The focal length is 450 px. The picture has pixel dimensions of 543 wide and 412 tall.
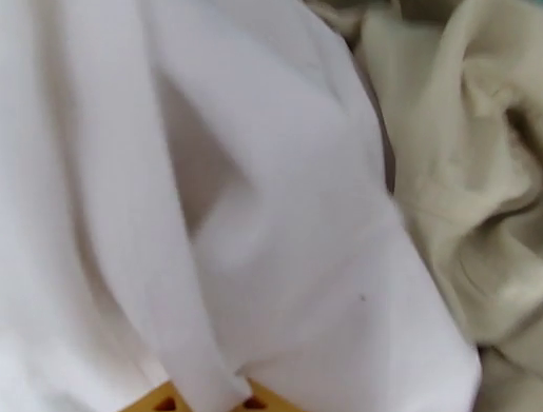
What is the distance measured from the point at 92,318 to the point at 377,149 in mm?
95

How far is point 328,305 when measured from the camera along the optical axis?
102 millimetres

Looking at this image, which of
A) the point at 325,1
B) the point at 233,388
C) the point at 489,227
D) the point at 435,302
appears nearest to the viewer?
the point at 233,388

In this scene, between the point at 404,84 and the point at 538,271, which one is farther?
the point at 404,84

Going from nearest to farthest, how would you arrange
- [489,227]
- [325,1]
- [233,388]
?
[233,388] → [489,227] → [325,1]

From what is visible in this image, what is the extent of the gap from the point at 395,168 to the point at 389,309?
0.158 feet

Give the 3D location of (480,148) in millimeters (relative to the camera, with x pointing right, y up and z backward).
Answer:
(69, 18, -132)

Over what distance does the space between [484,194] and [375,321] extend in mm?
60

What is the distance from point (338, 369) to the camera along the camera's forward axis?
10.0 centimetres

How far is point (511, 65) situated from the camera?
0.404ft

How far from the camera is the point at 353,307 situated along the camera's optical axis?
0.104 metres

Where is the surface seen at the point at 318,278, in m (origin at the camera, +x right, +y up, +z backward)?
(0.011, -0.017, -0.102)

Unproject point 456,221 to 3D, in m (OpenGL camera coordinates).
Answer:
(0.059, -0.006, -0.132)

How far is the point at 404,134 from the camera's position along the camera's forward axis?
133 mm

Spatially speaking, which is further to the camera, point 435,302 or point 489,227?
point 489,227

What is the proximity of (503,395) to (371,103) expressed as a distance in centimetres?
10.3

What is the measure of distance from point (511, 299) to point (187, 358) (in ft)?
0.332

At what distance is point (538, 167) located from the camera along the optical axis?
135 mm

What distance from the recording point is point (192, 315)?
0.075 metres

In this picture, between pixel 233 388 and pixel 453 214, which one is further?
pixel 453 214

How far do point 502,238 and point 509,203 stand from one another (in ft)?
0.043

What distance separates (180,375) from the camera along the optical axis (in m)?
0.074

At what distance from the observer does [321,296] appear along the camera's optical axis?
102 mm
